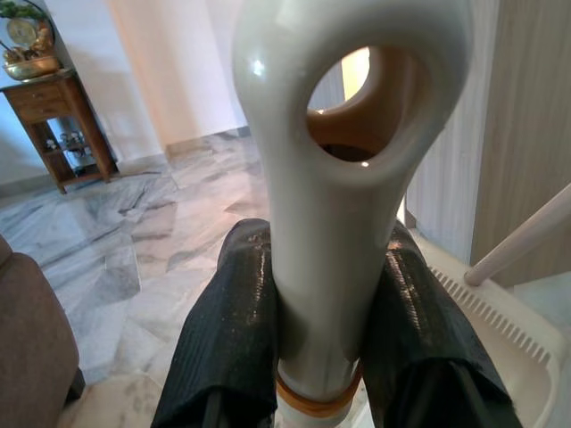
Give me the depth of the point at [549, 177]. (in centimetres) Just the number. 86.1
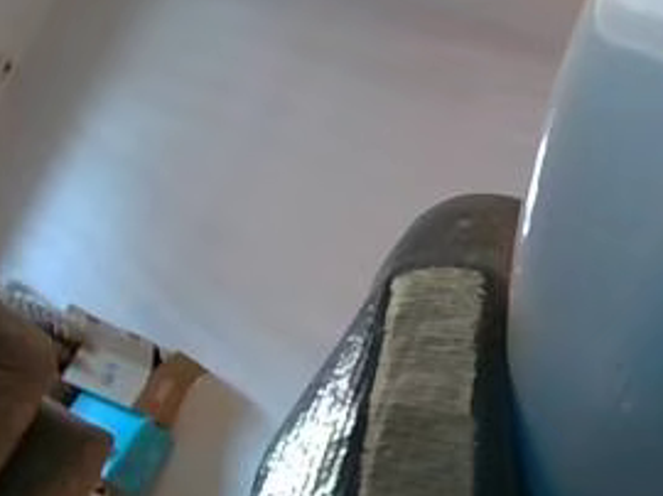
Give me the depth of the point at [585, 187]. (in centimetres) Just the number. 6.0
